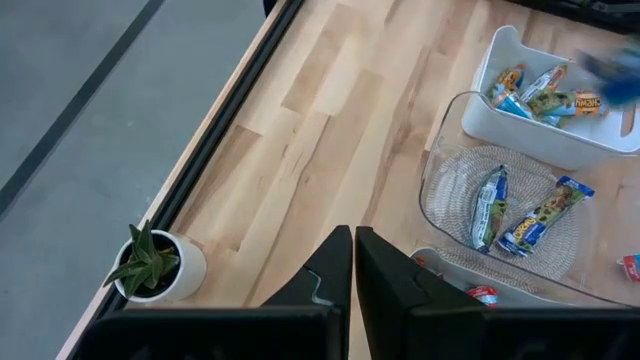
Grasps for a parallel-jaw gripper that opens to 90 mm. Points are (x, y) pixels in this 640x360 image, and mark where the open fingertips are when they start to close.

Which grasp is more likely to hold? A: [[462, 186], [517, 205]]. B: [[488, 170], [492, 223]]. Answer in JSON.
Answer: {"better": "A", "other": "finger_hits_object"}

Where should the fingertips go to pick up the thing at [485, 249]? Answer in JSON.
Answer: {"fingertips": [[465, 205], [506, 220]]}

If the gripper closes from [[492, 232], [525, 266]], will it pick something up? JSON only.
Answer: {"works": false, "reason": "slips"}

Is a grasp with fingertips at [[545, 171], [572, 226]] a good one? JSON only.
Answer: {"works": false, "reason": "blocked"}

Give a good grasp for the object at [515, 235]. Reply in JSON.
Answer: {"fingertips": [[524, 203], [553, 231]]}

